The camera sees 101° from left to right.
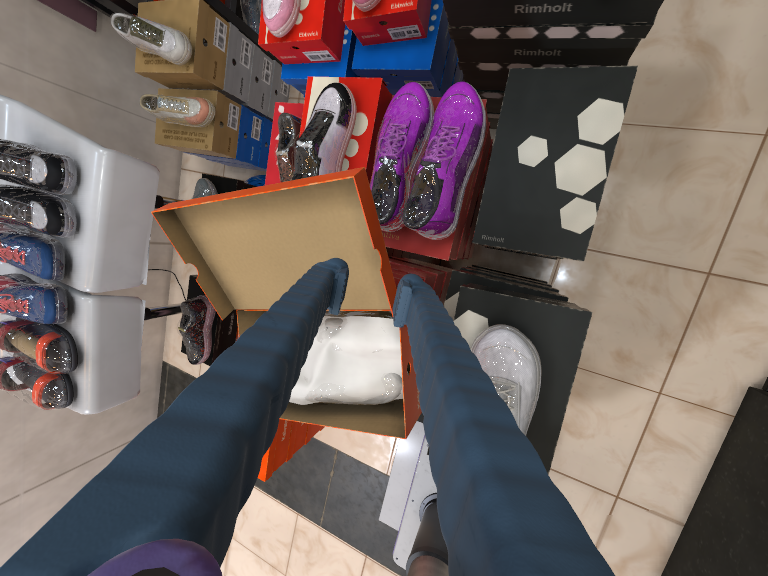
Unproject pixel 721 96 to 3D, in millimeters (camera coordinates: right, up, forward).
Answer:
(970, 550, 906)

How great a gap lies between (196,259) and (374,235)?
34.7 centimetres

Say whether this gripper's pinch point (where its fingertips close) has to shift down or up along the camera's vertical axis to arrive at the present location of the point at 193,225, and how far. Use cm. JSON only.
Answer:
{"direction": "up", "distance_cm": 10.7}

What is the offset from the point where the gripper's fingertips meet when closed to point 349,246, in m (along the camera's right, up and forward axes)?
(-0.037, 0.063, 0.149)

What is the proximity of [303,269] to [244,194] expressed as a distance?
0.140m

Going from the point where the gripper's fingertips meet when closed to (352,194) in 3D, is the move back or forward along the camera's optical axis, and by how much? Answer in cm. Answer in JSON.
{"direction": "forward", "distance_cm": 10.1}

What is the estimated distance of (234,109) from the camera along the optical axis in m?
1.217

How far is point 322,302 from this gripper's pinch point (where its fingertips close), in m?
0.106

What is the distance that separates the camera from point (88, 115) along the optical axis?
4.337ft

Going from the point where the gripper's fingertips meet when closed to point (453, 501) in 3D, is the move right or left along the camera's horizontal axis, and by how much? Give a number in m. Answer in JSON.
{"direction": "right", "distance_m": 0.031}

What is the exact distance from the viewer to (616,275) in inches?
40.82

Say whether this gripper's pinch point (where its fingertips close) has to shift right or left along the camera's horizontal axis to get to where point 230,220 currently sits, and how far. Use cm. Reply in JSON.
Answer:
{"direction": "left", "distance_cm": 22.6}

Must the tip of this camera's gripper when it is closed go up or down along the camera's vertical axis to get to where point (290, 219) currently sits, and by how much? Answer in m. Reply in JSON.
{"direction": "up", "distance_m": 0.103}

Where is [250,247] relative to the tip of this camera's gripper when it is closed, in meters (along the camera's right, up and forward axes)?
(-0.204, 0.069, 0.208)

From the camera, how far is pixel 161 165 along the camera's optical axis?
5.350 ft

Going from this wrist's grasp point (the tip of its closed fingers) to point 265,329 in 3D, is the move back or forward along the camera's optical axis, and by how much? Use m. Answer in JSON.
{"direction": "back", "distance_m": 0.173}

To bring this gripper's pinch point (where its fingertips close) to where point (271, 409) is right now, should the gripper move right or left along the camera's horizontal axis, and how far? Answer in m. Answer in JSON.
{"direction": "left", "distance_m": 0.023}

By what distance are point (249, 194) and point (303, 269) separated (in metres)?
0.141

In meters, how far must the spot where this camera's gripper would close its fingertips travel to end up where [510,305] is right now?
0.349

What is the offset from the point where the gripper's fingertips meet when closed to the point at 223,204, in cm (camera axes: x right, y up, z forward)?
(-23.0, 13.0, 17.3)
